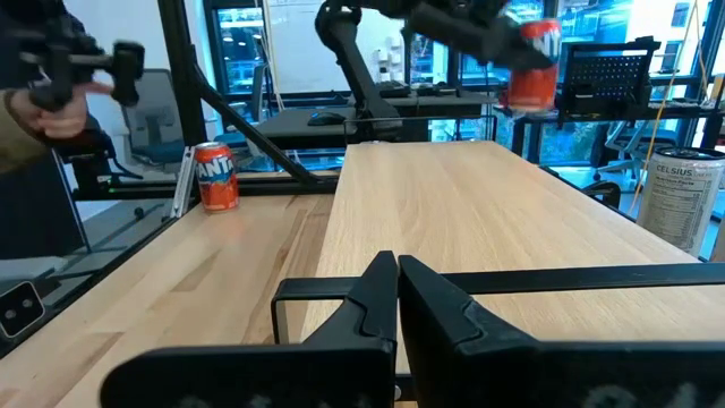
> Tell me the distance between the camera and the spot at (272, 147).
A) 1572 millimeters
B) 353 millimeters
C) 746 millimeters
C)
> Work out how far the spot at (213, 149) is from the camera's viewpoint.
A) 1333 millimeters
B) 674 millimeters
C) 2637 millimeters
B)
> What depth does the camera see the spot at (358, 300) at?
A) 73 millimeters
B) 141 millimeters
A)
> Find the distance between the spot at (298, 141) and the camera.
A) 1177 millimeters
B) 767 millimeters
A)
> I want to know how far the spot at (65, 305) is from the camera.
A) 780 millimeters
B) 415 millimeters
B)
